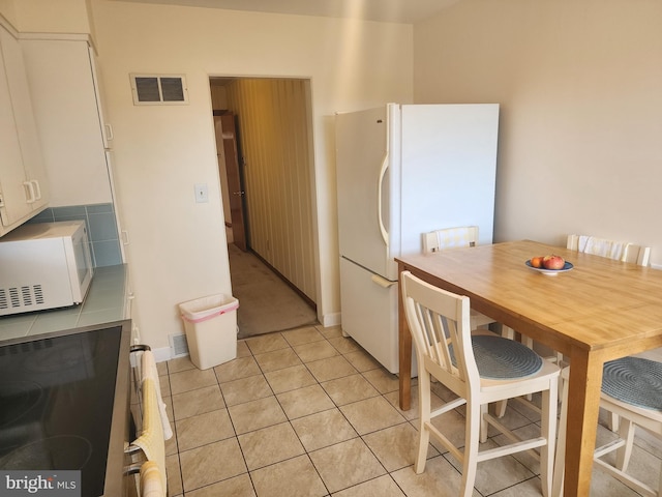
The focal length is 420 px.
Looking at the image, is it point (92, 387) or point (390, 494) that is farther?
point (390, 494)

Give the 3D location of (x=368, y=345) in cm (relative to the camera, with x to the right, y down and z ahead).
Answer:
(27, 69, 303)

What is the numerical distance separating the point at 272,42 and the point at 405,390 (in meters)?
2.54

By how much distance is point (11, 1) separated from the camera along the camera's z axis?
1998mm

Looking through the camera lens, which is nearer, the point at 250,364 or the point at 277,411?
the point at 277,411

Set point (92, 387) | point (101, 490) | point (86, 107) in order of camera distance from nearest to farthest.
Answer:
point (101, 490), point (92, 387), point (86, 107)

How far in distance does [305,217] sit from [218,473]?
92.8 inches

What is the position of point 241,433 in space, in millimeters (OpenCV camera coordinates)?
(-497, 1025, 2352)

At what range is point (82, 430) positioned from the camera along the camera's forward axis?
1013mm

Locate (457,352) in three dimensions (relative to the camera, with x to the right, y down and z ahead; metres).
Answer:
(0.49, 0.40, 1.62)

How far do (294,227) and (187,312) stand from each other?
62.9 inches

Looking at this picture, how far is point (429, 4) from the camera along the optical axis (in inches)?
116

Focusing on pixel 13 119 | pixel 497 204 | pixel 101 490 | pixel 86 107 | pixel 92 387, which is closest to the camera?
pixel 101 490

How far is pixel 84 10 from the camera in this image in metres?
2.16

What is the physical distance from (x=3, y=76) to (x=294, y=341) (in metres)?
2.50

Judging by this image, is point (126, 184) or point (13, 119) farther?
point (126, 184)

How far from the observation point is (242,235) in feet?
21.5

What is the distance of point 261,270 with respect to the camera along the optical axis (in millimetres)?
5516

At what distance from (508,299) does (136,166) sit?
8.23 feet

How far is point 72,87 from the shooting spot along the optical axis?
223cm

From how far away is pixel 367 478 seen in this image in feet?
6.50

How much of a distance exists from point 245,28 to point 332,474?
2.86 m

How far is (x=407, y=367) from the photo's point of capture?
7.88ft
